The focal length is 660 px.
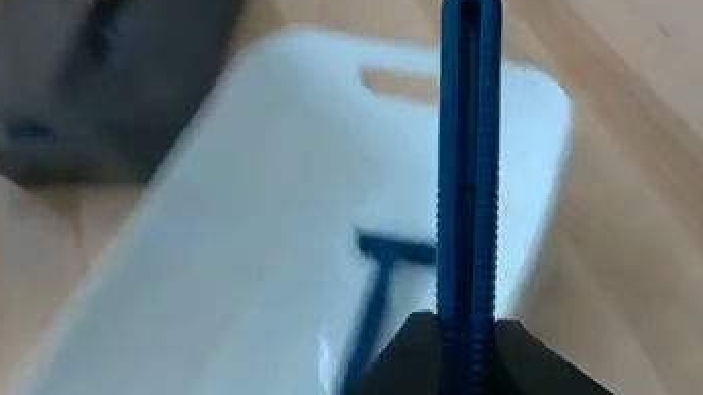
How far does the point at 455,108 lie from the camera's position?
107 millimetres

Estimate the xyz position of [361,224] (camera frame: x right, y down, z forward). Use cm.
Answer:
(0.5, 1.3, 31.2)

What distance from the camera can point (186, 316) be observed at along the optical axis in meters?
0.277

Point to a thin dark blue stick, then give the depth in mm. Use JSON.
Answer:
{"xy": [461, 145], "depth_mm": 106}

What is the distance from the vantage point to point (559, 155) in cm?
21.9

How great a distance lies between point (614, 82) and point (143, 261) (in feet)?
0.749

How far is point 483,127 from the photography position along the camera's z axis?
0.344ft

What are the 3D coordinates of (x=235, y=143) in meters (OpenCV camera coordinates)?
(-0.047, -0.022, 0.274)

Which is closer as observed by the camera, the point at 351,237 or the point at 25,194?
the point at 351,237

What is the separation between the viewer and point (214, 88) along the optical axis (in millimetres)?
397

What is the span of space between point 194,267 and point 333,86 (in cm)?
9.5

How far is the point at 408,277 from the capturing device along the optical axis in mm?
290

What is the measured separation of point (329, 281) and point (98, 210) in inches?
5.88

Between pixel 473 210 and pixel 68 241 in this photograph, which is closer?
pixel 473 210

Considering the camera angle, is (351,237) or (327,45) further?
(351,237)

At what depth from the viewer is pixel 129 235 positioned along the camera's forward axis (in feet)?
0.803

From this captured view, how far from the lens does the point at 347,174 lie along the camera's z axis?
322mm

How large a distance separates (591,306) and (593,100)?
0.107 metres
